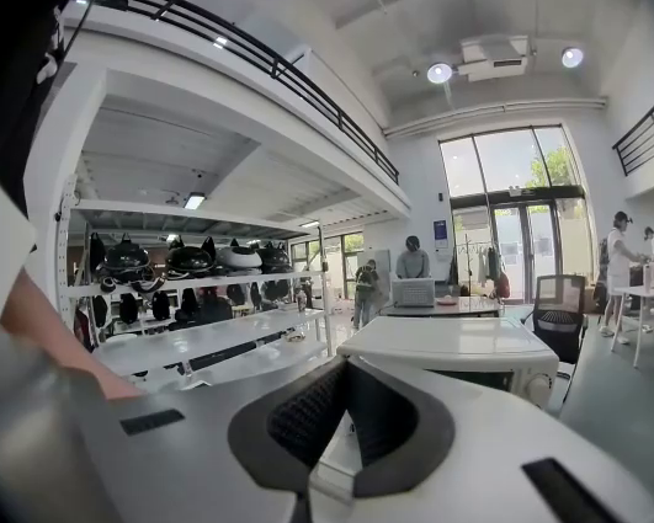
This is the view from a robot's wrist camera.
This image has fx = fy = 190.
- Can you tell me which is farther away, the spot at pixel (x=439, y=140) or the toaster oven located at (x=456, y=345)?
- The spot at pixel (x=439, y=140).
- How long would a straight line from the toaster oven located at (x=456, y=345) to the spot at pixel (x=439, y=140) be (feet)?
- 19.6 ft.
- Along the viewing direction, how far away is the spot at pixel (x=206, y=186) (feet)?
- 9.1 ft.
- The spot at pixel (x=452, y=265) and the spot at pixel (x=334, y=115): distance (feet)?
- 13.2 ft.
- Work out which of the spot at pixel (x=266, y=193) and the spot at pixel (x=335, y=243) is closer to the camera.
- The spot at pixel (x=266, y=193).
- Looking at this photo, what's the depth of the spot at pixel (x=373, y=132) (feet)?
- 13.8 ft.
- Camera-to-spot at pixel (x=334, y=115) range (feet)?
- 8.4 ft.
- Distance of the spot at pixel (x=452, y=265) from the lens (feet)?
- 12.7 ft.
